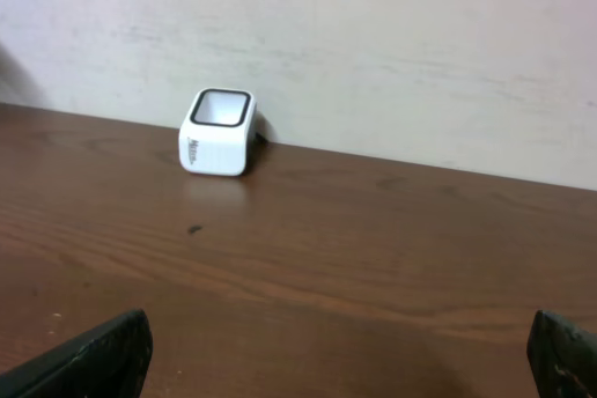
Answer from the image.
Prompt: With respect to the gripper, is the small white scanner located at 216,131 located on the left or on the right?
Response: left

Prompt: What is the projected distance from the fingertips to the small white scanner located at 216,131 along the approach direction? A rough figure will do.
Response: roughly 41 cm

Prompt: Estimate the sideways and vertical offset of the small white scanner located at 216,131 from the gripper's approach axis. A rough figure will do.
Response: 16 cm left, then 4 cm down

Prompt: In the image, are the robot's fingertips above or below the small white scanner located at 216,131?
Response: below

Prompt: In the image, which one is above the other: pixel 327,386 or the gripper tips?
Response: the gripper tips

